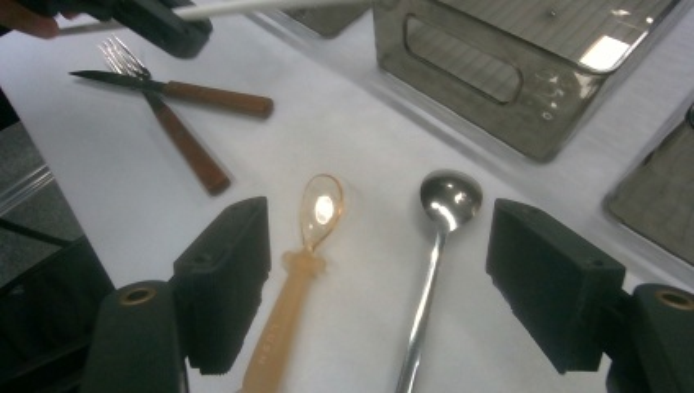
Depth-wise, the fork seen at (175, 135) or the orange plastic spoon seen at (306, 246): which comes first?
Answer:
The orange plastic spoon is closer.
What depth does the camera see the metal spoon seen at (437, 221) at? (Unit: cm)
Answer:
About 21.3 cm.
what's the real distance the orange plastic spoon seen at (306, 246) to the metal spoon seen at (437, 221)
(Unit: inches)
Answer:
roughly 3.1 in
